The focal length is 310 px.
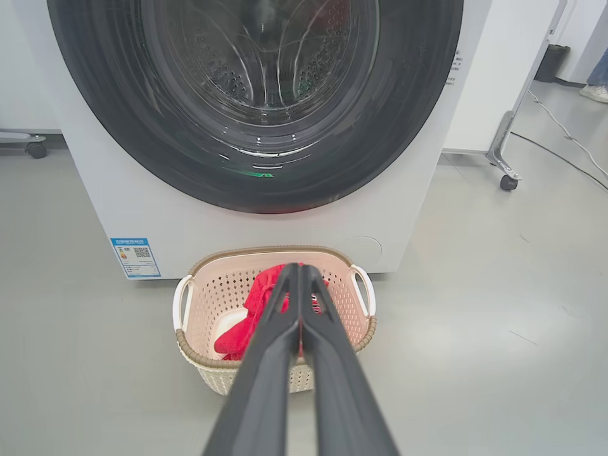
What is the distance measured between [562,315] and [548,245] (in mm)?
275

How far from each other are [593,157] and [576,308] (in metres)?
1.208

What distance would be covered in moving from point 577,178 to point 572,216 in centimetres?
38.7

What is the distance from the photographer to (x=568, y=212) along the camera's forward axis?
1.012 meters

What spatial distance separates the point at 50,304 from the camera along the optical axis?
579 millimetres

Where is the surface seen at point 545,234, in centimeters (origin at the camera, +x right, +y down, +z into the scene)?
(71.6, 1.8, 89.8)

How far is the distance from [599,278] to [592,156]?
1041 millimetres

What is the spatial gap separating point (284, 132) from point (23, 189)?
0.875 meters

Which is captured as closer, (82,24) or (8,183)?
(82,24)

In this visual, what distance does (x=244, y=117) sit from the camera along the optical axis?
0.481 m

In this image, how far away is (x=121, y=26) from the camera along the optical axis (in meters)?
0.363

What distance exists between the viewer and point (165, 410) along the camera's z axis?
44.8cm

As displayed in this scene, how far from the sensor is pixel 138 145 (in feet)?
1.374

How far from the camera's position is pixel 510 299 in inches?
26.62

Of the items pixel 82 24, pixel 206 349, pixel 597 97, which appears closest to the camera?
pixel 82 24

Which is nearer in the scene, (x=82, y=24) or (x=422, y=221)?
(x=82, y=24)

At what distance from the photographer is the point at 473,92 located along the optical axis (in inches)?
40.39

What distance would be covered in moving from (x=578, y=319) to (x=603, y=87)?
3076 millimetres

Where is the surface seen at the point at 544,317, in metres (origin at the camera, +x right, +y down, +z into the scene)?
(0.521, 0.194, 0.644)

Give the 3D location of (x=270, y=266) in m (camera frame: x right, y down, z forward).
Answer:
(-0.059, 0.070, 0.555)

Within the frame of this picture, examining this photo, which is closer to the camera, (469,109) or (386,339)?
(386,339)

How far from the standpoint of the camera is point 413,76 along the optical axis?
1.277ft

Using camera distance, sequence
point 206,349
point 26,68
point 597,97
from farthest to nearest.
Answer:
1. point 597,97
2. point 26,68
3. point 206,349
